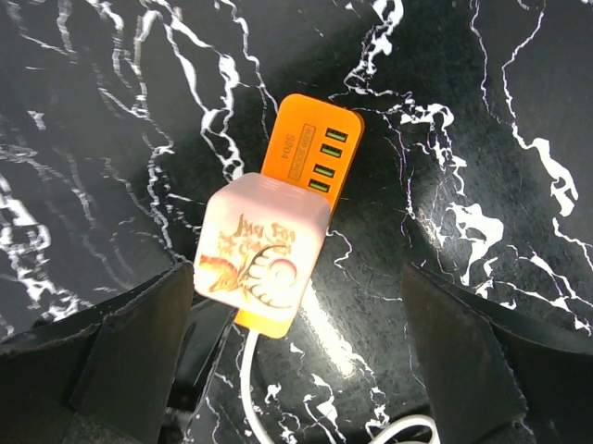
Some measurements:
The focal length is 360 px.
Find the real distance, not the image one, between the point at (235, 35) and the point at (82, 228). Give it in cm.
Roughly 19.5 centimetres.
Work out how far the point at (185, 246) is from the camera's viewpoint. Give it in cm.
Roughly 28.1 centimetres.
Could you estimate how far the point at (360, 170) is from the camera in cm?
Roughly 24.1 centimetres.
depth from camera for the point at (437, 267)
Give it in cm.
Roughly 24.8 centimetres.
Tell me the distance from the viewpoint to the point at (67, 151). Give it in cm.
Roughly 27.8 centimetres.
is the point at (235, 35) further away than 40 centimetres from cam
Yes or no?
No.
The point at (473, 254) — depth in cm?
Roughly 24.1 centimetres.
